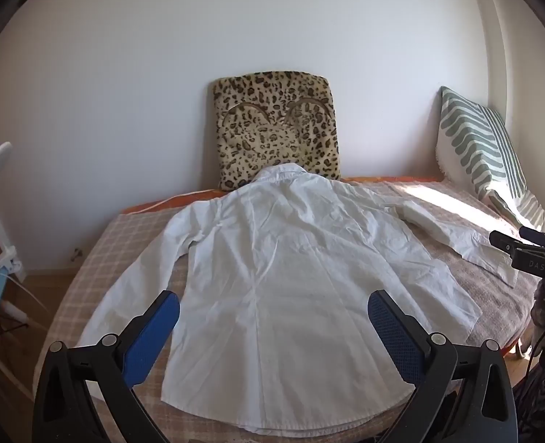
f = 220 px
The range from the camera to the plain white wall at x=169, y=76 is 516 millimetres.
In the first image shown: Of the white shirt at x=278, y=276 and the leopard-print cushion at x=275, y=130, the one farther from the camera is the leopard-print cushion.
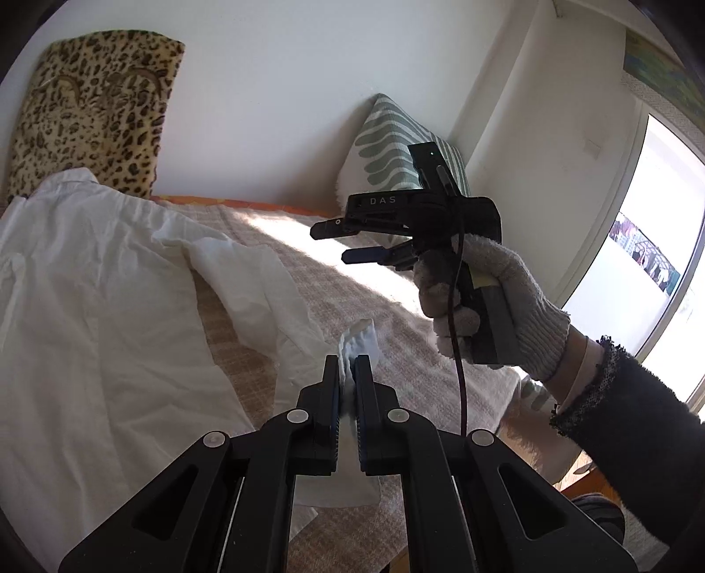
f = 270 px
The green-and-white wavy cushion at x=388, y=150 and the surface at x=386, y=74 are 309 millimetres apart.
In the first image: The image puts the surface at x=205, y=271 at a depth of 340 millimetres.
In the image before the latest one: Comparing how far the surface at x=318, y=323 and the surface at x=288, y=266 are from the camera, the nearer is the surface at x=318, y=323.
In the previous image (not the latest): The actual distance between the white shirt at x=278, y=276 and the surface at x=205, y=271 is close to 118 millimetres.
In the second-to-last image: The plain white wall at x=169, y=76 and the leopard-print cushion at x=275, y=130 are 374 millimetres apart.
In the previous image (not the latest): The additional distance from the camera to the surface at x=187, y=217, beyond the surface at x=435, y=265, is 167 millimetres.
